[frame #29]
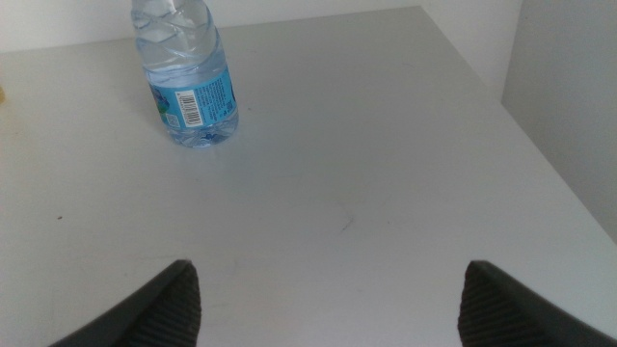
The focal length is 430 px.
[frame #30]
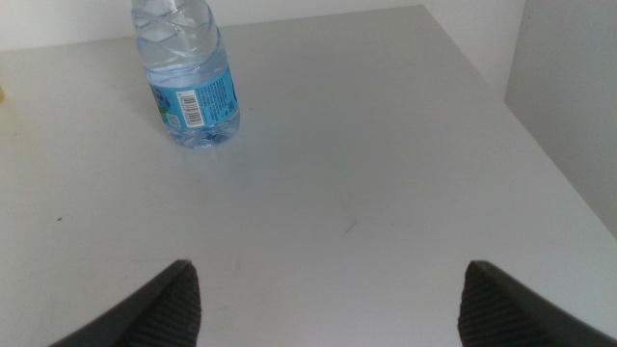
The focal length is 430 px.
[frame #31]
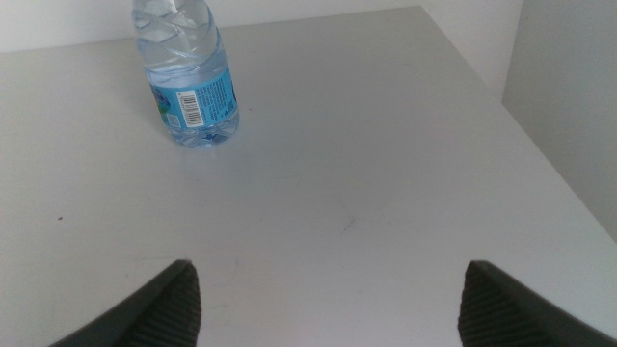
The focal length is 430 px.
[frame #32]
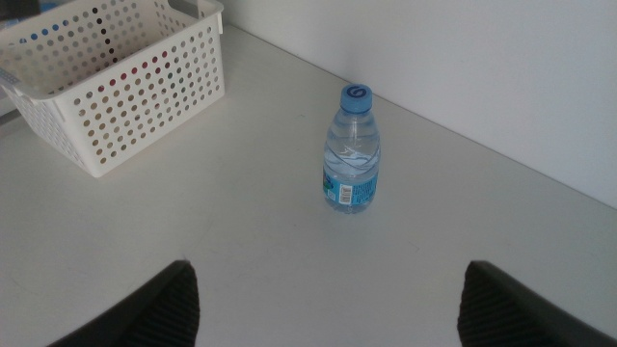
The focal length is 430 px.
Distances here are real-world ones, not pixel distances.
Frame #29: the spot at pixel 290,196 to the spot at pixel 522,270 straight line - 16 centimeters
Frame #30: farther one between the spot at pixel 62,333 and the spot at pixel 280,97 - the spot at pixel 280,97
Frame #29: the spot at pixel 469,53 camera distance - 70 centimeters
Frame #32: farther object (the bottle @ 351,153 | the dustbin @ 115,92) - the dustbin
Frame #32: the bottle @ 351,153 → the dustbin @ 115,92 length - 30 centimeters
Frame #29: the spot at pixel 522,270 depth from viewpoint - 26 centimeters
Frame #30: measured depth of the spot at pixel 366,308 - 24 centimeters
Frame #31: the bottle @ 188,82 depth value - 34 centimeters
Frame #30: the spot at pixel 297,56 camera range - 52 centimeters
